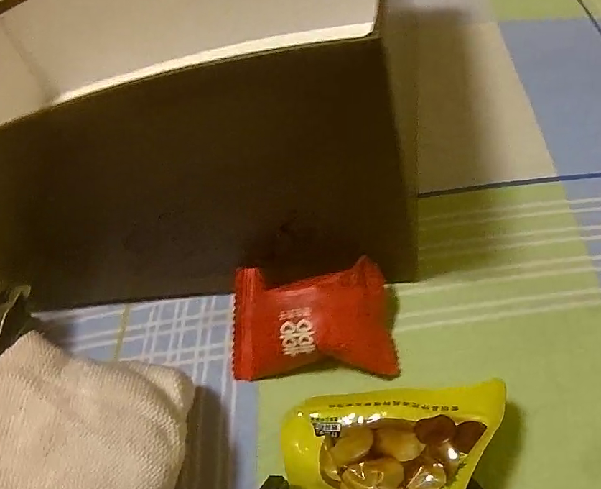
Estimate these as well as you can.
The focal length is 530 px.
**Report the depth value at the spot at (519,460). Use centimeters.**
16.5 cm.

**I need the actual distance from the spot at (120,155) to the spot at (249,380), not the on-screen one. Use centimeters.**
10.4 cm.

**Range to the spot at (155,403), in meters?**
0.176 m.

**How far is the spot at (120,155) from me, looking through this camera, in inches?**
7.3 in.

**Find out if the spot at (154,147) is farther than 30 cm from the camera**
No.

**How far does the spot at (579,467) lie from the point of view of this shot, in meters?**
0.157 m.

